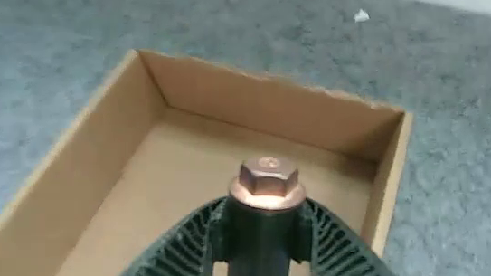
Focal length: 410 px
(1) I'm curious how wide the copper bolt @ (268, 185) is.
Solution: Roughly 0.020 meters.
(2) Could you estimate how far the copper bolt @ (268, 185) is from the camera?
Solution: 0.108 meters from the camera.
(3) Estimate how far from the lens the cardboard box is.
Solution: The cardboard box sits about 0.245 meters away.
